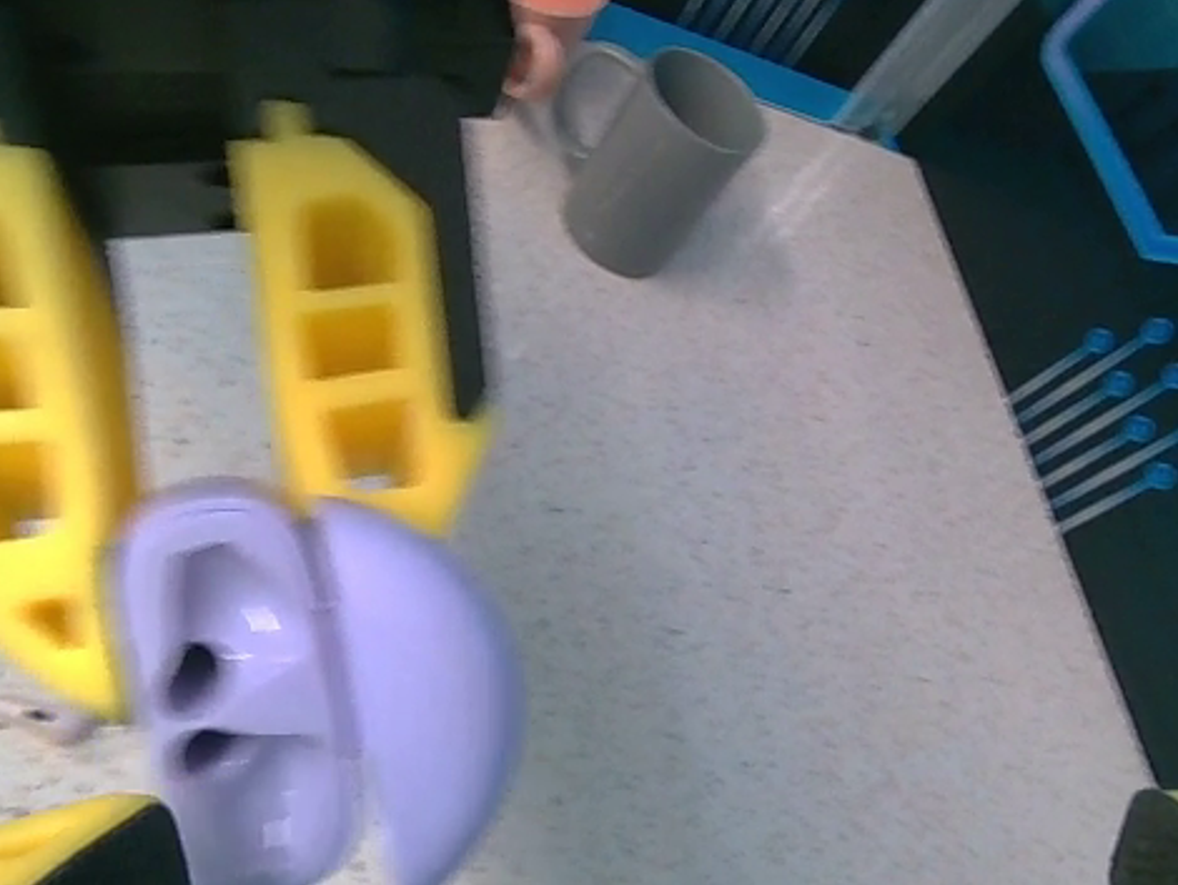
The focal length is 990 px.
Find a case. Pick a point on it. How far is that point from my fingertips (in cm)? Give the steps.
Where the fingertips would meet: at (649, 843), depth ≈ 9.3 cm
Case: at (234, 708), depth ≈ 10.3 cm
Forward = object depth − fingertip depth = 10.3 − 9.3 = 1.0 cm
Right of the fingertips ≈ -4.4 cm
Down from the fingertips ≈ -1.0 cm
Straight-line distance = √(forward² + right² + down²) = √(1.0² + (-4.4)² + (-1.0)²) = 4.6 cm
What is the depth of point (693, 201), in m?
0.56
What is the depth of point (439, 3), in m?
0.14
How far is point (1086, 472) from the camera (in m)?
0.70
